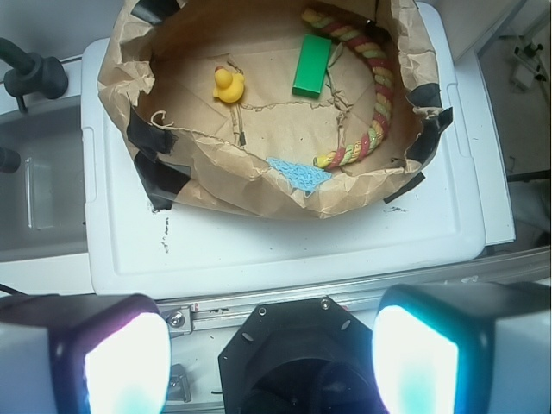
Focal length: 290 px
1. How far back from the lens is the surface at 74,29, in m?
It's roughly 0.30 meters from the lens.
2. What is the depth value of the surface at 41,147, in m?
That's 0.31 meters.
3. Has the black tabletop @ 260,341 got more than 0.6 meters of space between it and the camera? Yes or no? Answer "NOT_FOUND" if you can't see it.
NOT_FOUND
